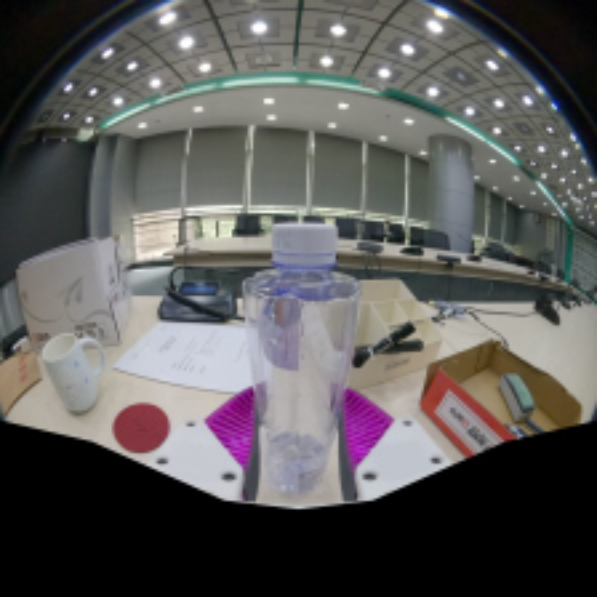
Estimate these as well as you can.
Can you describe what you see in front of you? I see a clear plastic bottle held in front of me over a table with a mug, papers and open boxes, in a large meeting room with many ceiling lights.
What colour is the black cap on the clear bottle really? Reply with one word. White
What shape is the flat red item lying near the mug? It is round, like a disc.
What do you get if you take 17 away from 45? It's 28
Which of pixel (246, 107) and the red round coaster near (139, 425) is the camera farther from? pixel (246, 107)
